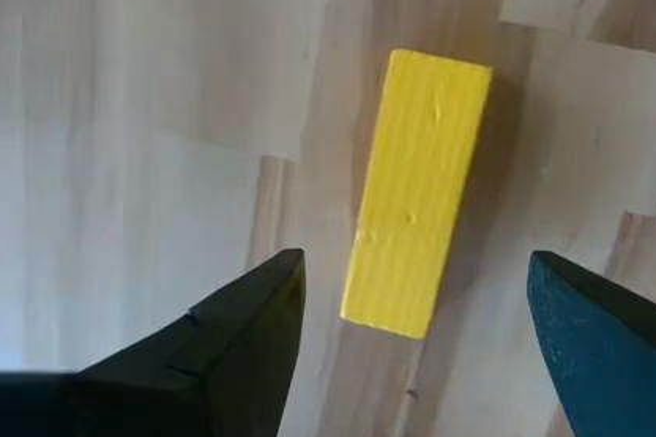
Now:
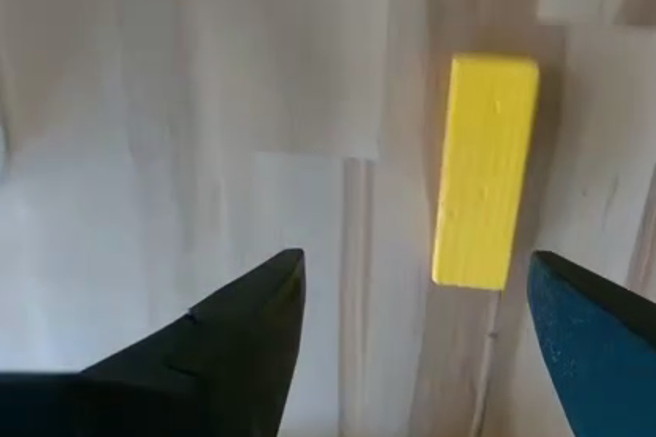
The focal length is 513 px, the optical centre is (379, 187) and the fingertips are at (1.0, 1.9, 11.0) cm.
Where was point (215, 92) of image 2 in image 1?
[122, 61]
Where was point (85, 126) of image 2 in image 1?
out of view
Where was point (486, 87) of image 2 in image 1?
[426, 87]
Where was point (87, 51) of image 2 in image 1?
out of view
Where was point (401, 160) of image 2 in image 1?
[324, 166]
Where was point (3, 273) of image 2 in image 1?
out of view
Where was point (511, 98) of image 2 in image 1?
[454, 104]
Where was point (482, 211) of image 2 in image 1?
[406, 238]
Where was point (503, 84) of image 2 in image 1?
[447, 86]
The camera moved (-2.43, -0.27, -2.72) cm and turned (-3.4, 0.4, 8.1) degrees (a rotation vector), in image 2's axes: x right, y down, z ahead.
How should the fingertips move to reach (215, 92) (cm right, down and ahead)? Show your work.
Same point in image 1: (122, 61)
Lens distortion: small
With the camera's turn undone = (122, 61) rotated by (3.4, -0.4, -8.1) degrees = (96, 67)
Disparity in x = 96 - 215 = -119 px
Pixels from centre = 96 - 379 = -283 px
Depth = (focal length * move right - pixels from centre * move ahead) / disparity = (513 * (-2.43) - (-283) * (-2.72)) / (-119) = (-1246.59 - 769.76) / (-119) = -2016.35 / (-119) = 16.9 cm
Right of the camera = (x - centre x) * depth / focal length = (215 - 379) * 16.9 / 513 = -5.4 cm
Down from the camera = (y - centre y) * depth / focal length = (92 - 187) * 16.9 / 513 = -3.1 cm
From the fingertips = (right, down, depth) - fingertips = (-5.4, -3.1, 16.9) - (1.0, 1.9, 11.0) = (-6.4, -5.0, 5.9) cm
Would the fingertips close on that exact spot? no
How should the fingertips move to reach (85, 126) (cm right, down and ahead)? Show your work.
Same point in image 1: out of view, so can't triangulate
Depth by eye ≈ 17.6 cm
Right of the camera = (x - centre x) * depth / focal length = (85 - 379) * 17.6 / 513 = -10.1 cm
Down from the camera = (y - centre y) * depth / focal length = (126 - 187) * 17.6 / 513 = -2.1 cm
From the fingertips = (right, down, depth) - fingertips = (-10.1, -2.1, 17.6) - (1.0, 1.9, 11.0) = (-11.1, -4.0, 6.6) cm
Would the fingertips close on that exact spot? no
